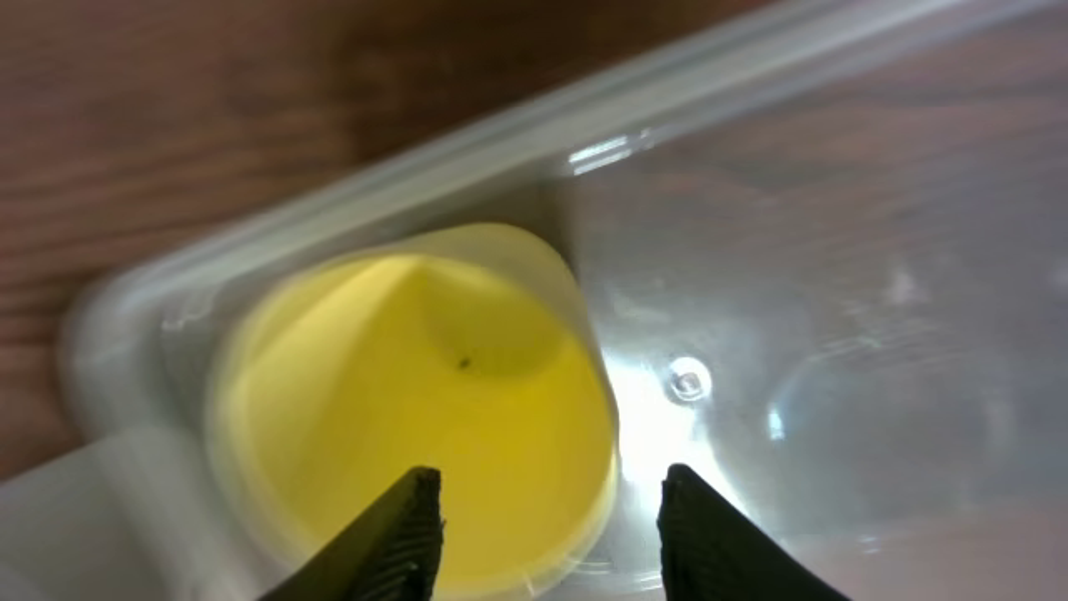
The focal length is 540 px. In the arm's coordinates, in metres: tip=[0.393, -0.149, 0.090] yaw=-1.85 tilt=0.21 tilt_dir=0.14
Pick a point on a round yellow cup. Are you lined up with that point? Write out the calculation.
Round yellow cup: at (491, 383)
Where the gripper would land: (558, 346)
Gap right in the image ~ -0.020 m
Gap up in the image ~ -0.012 m
Image right, in the arm's axes = (cos(yaw), sin(yaw)) = (cos(-1.85), sin(-1.85)) = (-0.276, -0.961)
Image up, in the arm's axes = (-sin(yaw), cos(yaw)) = (0.961, -0.276)
Move = gap right * image right + gap up * image up = -0.020 * (-0.276, -0.961) + (-0.012) * (0.961, -0.276) = (-0.006, 0.023) m
Target = tip + move = (0.393, -0.149) + (-0.006, 0.023) = (0.387, -0.126) m
Distance to move = sqrt((-0.006)**2 + 0.023**2) = 0.024 m
Lined up (within 0.02 m)? 0.024 >= 0.02, so no
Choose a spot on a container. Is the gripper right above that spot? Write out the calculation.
Container: at (788, 186)
Where the gripper would land: (558, 346)
Gap right in the image ~ 0.068 m
Gap up in the image ~ 0.050 m
Image right, in the arm's axes = (cos(yaw), sin(yaw)) = (cos(-1.85), sin(-1.85)) = (-0.276, -0.961)
Image up, in the arm's axes = (-sin(yaw), cos(yaw)) = (0.961, -0.276)
Move = gap right * image right + gap up * image up = 0.068 * (-0.276, -0.961) + 0.050 * (0.961, -0.276) = (0.029, -0.079) m
Target = tip + move = (0.393, -0.149) + (0.029, -0.079) = (0.422, -0.228) m
Distance to move = sqrt(0.029**2 + (-0.079)**2) = 0.084 m
Lined up (within 0.02 m)? 0.084 >= 0.02, so no
